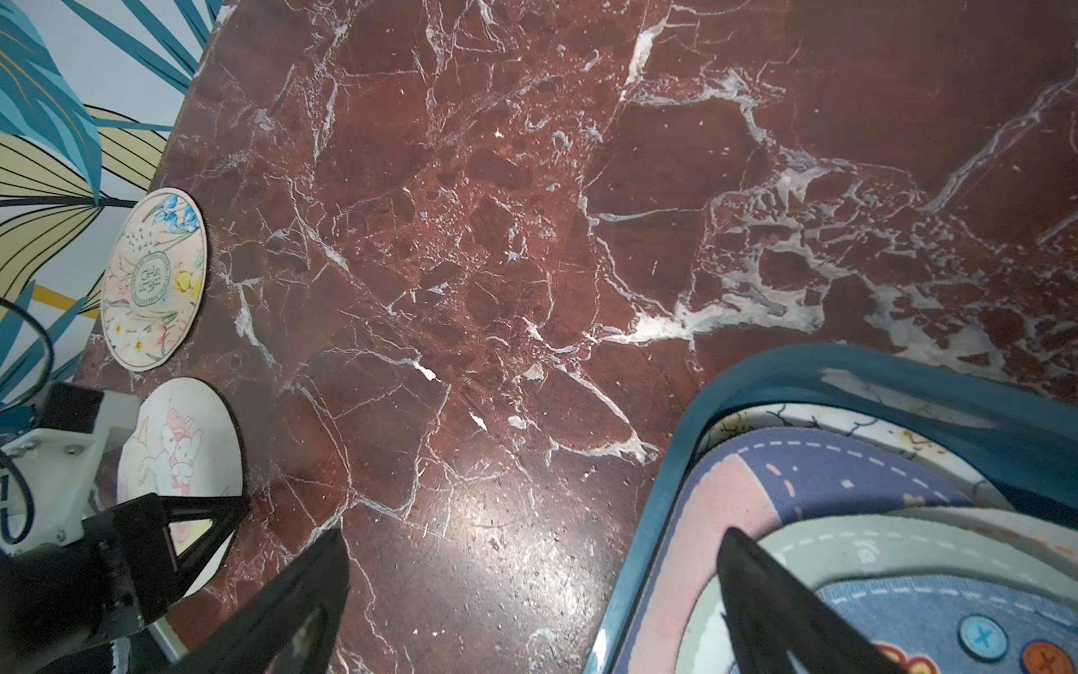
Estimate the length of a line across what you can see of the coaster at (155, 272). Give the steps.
Physical size ≈ 17.9 cm
Edges: (124, 366), (185, 194)
Size in the image = √((185 - 124)² + (366 - 194)²) = 182 px
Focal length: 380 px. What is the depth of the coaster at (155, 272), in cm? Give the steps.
Depth = focal length × physical size / size in the image = 380 × 17.9 / 182 = 37.4 cm
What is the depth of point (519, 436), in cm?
24.2
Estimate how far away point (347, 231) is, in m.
0.310
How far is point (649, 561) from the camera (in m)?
0.142
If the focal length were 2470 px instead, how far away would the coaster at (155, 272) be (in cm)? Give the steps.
Depth = focal length × physical size / size in the image = 2470 × 17.9 / 182 = 242.9 cm
